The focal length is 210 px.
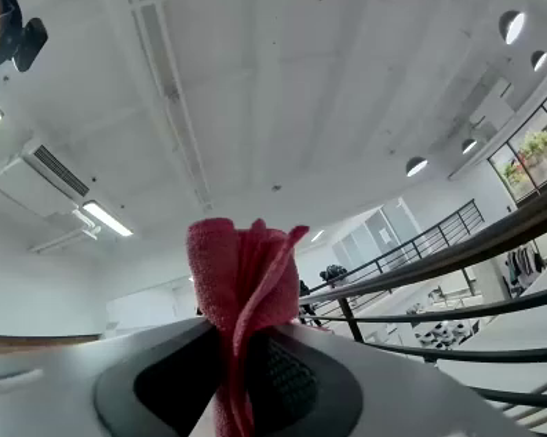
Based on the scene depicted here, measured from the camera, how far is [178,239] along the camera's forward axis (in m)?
3.997

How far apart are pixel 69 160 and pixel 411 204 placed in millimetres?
7067

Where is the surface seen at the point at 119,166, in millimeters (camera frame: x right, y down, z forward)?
(-2143, -750, 2384)

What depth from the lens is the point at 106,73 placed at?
1.409 m

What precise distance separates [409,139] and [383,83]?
2.142 m

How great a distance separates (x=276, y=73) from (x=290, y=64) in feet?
0.708

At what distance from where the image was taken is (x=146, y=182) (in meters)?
2.855

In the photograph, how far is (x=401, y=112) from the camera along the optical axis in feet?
12.131

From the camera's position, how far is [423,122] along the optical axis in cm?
409.0

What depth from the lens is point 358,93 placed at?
308.9 cm

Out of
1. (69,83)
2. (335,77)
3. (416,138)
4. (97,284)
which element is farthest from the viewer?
(416,138)

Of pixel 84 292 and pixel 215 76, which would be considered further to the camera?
pixel 84 292

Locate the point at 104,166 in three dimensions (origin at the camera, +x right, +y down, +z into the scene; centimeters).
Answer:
(-231.3, -73.9, 225.1)

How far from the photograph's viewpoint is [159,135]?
2262 millimetres

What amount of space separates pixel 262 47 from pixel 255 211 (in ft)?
9.456

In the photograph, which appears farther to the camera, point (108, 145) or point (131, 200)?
point (131, 200)

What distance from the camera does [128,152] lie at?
2295 mm
